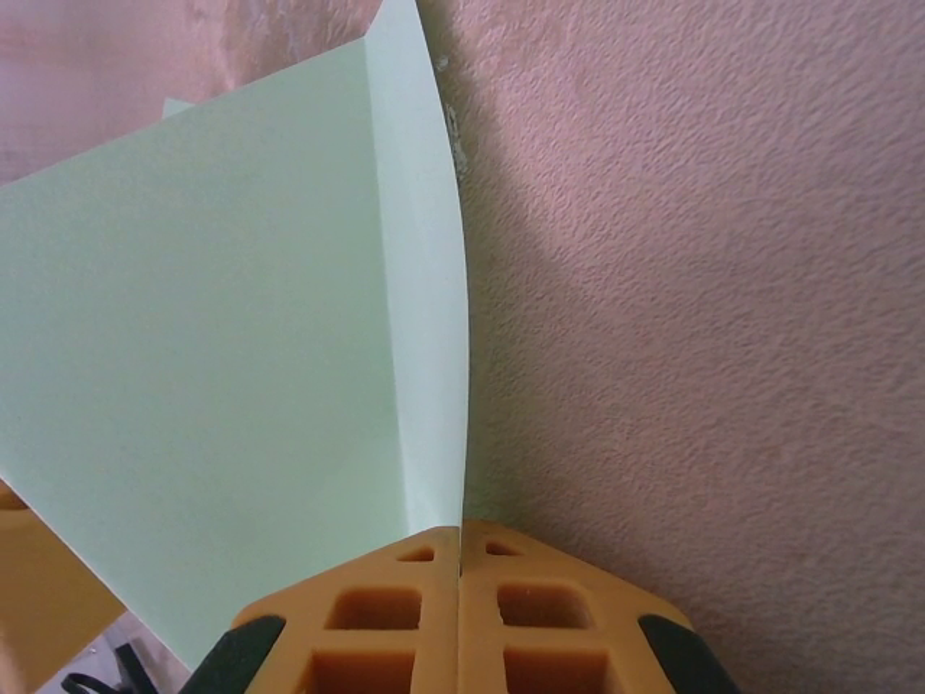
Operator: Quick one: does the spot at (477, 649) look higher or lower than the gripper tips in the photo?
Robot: lower
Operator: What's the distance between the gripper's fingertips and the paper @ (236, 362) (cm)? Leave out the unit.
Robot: 5.2
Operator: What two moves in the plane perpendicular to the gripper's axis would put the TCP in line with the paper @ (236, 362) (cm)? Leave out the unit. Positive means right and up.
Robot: (-4.1, 2.3)
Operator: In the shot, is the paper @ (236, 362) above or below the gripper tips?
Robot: above
